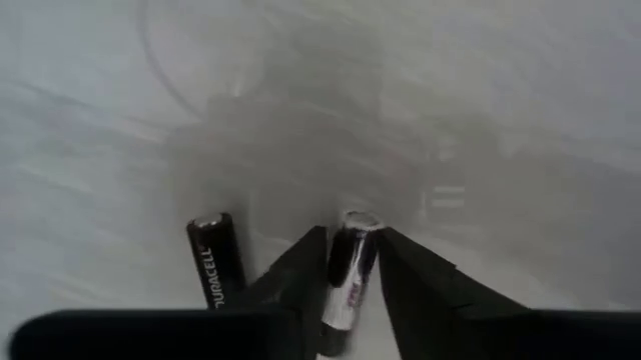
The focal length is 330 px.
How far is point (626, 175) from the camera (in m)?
0.100
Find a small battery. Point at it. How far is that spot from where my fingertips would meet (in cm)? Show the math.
Where the fingertips would meet: at (355, 236), depth ≈ 10.9 cm
Small battery: at (210, 229), depth ≈ 9.8 cm
Ahead = object depth - fingertip depth = 9.8 - 10.9 = -1.1 cm
Right of the fingertips ≈ -4.5 cm
Down from the fingertips ≈ -0.4 cm
Distance = sqrt(ahead^2 + right^2 + down^2) = sqrt((-1.1)^2 + (-4.5)^2 + (-0.4)^2) = 4.6 cm
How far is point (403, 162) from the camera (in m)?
0.101
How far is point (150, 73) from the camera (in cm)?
9.5
